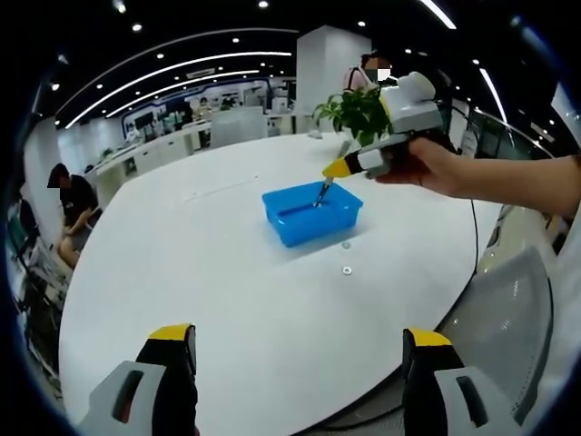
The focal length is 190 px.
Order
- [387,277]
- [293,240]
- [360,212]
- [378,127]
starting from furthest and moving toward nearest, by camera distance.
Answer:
1. [378,127]
2. [360,212]
3. [293,240]
4. [387,277]

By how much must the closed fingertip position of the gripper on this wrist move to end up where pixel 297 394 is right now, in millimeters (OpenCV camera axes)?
(-8, 121, 45)

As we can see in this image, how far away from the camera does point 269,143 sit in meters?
0.93

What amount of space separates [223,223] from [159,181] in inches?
20.71

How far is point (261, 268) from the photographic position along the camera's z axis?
1.001ft

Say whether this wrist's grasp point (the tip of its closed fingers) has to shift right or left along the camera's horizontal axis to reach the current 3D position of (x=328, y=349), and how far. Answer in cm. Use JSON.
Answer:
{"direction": "right", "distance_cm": 3.0}

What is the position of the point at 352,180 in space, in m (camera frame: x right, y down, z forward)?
(0.161, -0.170, 0.568)

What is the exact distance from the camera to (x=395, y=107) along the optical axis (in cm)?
16.8

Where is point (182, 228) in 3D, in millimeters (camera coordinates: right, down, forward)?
(-277, -14, 385)

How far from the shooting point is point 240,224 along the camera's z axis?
1.291 ft

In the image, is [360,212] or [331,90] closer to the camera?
[360,212]

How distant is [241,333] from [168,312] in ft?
0.43

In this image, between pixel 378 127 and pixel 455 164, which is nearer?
pixel 455 164

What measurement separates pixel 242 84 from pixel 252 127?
425.3cm

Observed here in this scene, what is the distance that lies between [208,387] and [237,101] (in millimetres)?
5648

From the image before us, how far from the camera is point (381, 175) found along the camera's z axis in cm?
23.8

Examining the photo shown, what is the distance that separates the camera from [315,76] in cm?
233.3

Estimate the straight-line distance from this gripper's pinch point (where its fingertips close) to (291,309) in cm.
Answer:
14.2

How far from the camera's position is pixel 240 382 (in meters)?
0.17

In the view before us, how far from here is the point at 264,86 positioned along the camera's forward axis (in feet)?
13.50

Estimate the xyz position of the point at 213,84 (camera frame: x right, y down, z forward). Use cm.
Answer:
(-233.6, -402.9, 354.6)

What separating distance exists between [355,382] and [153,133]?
567.7 centimetres

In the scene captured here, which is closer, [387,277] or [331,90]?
[387,277]

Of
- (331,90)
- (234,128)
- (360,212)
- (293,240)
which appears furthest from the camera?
(331,90)

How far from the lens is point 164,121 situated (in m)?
3.33

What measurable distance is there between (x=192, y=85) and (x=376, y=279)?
5829 mm

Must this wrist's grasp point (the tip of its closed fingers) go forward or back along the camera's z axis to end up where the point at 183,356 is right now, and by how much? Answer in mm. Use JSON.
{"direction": "back", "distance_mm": 51}
